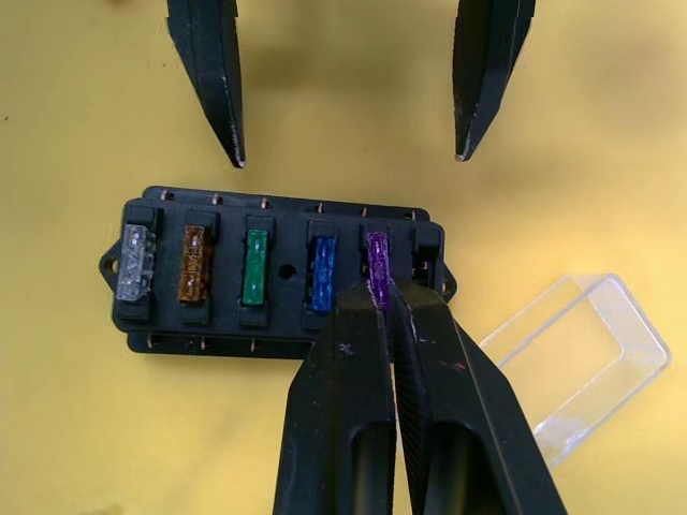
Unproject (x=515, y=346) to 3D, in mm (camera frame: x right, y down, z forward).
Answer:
(61, 33, 150)

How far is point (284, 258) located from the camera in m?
0.115

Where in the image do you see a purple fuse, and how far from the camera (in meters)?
[377, 258], 0.111 meters

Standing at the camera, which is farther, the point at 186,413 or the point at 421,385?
the point at 186,413

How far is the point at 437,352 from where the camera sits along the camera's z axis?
68mm

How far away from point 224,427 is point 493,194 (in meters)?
0.123

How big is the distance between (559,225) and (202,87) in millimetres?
134

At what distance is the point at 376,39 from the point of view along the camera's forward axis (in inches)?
6.12

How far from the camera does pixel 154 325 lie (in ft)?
0.355

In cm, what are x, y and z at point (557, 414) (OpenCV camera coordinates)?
(7.6, 5.7, 14.8)

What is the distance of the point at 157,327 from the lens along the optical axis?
0.108 meters

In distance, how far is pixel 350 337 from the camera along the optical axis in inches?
2.78

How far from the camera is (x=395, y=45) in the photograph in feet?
0.513

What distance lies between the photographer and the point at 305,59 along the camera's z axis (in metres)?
0.150

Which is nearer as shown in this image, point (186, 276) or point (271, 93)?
point (186, 276)

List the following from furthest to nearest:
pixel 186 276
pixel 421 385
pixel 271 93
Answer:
pixel 271 93
pixel 186 276
pixel 421 385

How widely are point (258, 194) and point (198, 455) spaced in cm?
8.5

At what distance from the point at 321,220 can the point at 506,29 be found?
7.3 cm
